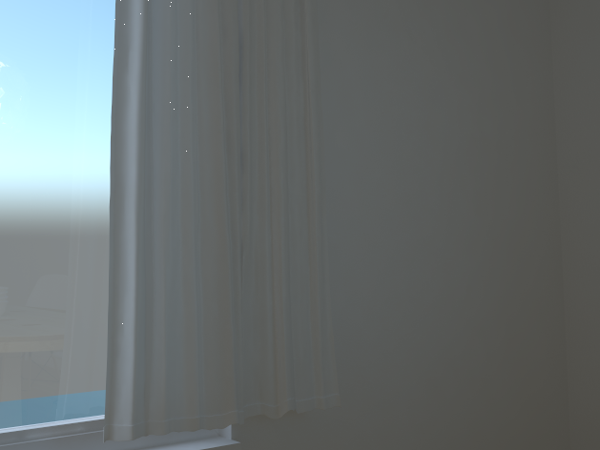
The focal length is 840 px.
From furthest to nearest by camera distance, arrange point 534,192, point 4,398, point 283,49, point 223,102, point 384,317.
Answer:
point 534,192, point 384,317, point 283,49, point 223,102, point 4,398

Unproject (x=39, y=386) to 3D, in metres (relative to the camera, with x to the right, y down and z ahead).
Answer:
(-0.70, 0.43, 2.29)

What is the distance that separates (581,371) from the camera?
11.8 feet

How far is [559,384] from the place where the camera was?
11.9ft

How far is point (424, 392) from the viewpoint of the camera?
3101 millimetres

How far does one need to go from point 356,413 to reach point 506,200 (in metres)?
1.11

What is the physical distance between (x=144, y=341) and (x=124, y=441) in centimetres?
32

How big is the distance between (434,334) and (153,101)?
1.40 metres

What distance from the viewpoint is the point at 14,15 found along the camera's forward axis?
224 centimetres

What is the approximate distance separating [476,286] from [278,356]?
106cm

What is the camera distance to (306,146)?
8.86ft

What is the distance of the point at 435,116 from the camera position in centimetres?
318

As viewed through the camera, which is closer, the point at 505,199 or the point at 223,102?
the point at 223,102

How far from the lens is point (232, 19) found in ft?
8.12

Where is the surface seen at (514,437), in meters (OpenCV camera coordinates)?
(0.82, 0.81, 3.42)

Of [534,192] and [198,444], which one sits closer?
[198,444]

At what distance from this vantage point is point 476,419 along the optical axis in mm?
3276

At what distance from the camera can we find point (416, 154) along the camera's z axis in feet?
10.2

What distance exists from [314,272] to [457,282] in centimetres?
77

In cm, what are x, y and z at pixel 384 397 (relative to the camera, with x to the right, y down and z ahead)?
(29, 58, 298)

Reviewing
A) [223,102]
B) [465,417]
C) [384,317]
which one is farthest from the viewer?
[465,417]

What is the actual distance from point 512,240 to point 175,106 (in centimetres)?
168

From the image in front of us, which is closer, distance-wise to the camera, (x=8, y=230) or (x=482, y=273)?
(x=8, y=230)
